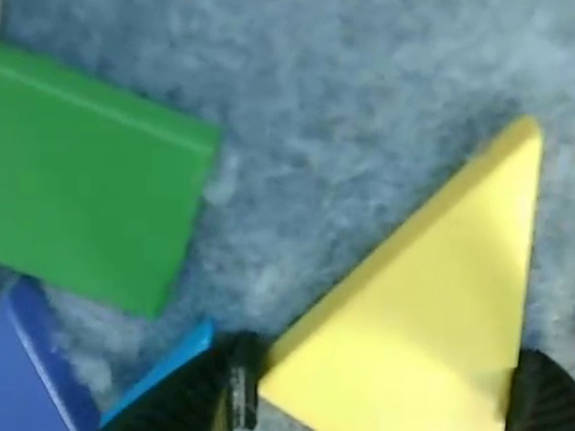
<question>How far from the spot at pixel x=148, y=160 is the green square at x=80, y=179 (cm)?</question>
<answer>Around 1.2 cm, point to point.</answer>
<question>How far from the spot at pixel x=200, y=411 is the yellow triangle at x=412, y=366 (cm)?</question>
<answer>Around 3.8 cm, point to point.</answer>
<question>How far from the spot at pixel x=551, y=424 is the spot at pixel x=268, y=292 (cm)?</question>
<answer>Around 5.3 cm, point to point.</answer>
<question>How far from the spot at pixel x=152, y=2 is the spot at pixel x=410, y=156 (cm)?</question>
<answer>Around 4.6 cm, point to point.</answer>
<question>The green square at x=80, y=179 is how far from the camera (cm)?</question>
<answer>Approximately 9.5 cm.</answer>
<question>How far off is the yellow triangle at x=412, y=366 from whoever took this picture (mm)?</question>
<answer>That's 107 mm.</answer>
